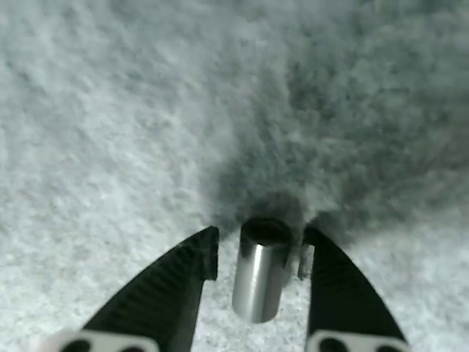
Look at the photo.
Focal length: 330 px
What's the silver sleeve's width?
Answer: 1.7 centimetres.
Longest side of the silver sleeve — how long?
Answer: 3.7 centimetres.
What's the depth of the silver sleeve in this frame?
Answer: 11.2 centimetres.
